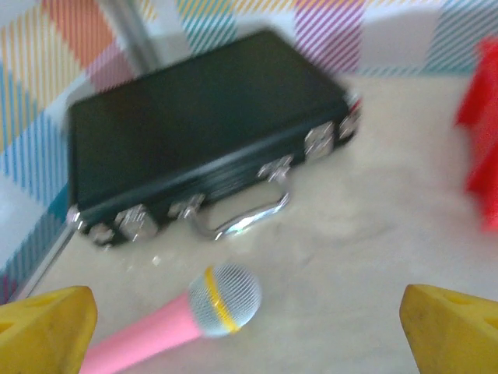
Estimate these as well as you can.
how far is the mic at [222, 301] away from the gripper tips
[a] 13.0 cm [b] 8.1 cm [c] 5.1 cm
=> [a] 13.0 cm
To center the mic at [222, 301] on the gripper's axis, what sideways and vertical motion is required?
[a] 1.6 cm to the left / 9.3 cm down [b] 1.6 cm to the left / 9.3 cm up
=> [a] 1.6 cm to the left / 9.3 cm down
